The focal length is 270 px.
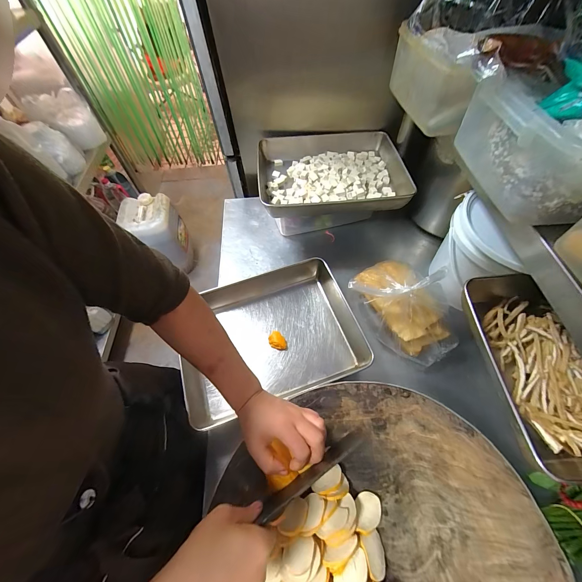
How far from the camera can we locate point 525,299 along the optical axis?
1.520 ft

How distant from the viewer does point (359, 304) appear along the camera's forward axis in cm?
58.7

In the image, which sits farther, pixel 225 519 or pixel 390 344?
pixel 390 344

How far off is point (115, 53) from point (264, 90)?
60.65 inches

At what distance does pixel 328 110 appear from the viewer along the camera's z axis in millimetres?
820

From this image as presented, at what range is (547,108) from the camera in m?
0.340

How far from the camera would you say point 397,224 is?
74.6 centimetres

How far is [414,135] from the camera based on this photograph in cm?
63.1

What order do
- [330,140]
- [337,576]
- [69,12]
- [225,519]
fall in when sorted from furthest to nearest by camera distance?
[69,12] > [330,140] > [337,576] > [225,519]

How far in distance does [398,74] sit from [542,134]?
1.089ft

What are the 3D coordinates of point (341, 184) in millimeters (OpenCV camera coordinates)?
(120, -253, 646)

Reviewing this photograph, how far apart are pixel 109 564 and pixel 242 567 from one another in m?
0.181

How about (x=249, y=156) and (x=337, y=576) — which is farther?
(x=249, y=156)

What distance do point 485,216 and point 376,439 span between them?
451 millimetres

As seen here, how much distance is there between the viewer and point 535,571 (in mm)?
341

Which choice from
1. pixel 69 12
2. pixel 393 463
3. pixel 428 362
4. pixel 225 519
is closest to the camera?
pixel 225 519

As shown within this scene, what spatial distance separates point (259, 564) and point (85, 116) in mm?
1662

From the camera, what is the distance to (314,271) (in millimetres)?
638

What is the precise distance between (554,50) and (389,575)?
0.693m

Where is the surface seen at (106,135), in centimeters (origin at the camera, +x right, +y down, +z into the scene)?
(-84.6, -71.2, 124.5)

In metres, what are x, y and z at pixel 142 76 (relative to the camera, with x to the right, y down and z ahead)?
(-0.972, -1.400, 1.771)

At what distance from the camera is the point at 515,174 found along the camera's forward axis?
339 mm

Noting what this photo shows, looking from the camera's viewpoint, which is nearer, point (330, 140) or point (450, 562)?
point (450, 562)
